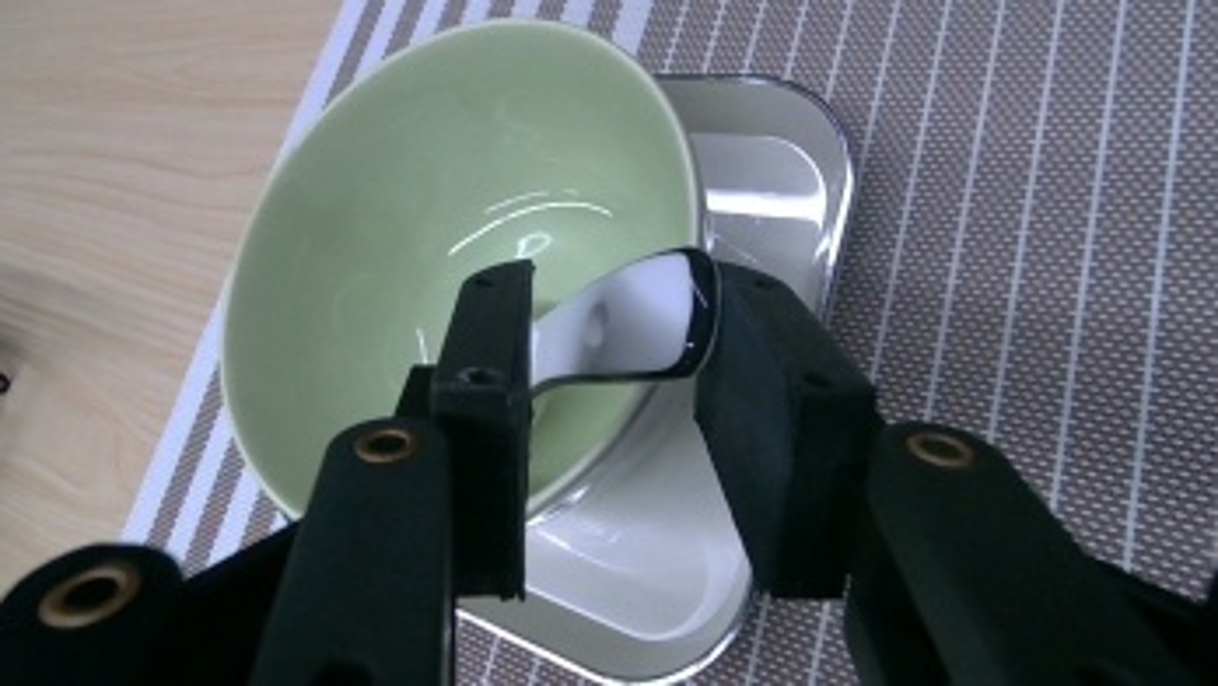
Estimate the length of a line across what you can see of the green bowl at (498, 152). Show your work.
Actual size: about 12.1 cm
Opposite edges: (220, 371), (651, 77)
Size in pixels = sqrt((651 - 220)^2 + (371 - 77)^2) = 522 px
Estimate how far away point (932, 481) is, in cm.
6.4
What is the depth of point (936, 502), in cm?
6.1
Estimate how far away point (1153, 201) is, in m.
0.167
